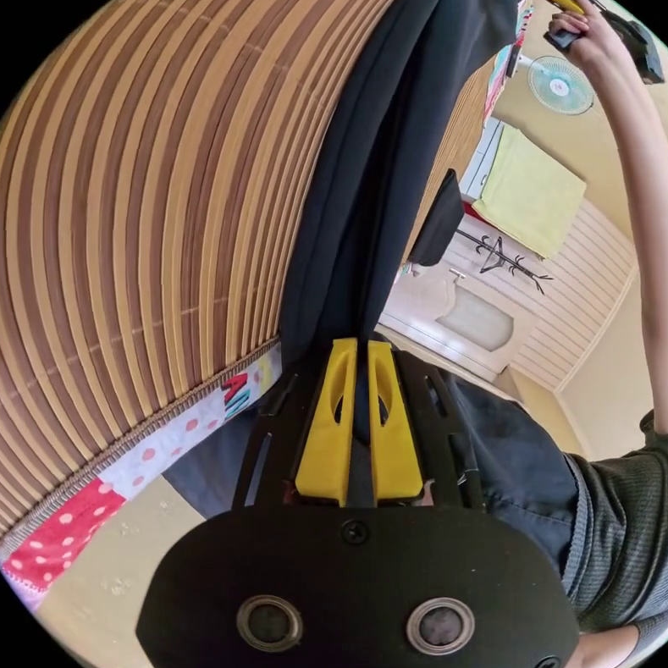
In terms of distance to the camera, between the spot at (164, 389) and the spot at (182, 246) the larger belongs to the spot at (164, 389).
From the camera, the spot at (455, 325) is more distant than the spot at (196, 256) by 2.618 metres.
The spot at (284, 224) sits 0.169 metres from the camera.
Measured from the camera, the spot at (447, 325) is 2.772 metres away.
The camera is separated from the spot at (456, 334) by 2.768 metres.
